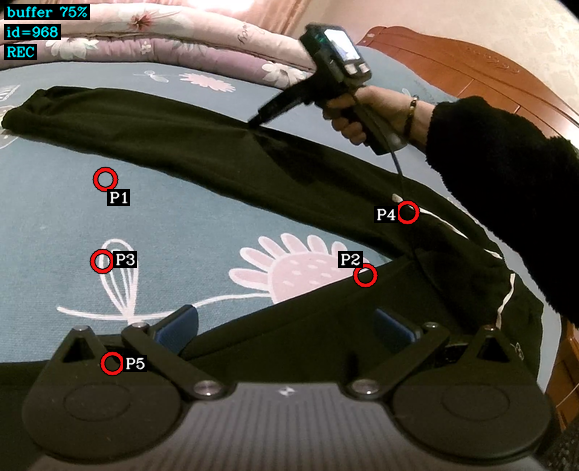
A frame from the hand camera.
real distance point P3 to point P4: 371 mm
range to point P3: 143 mm
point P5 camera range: 62 mm
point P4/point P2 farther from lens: point P4
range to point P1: 194 mm
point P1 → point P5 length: 194 mm
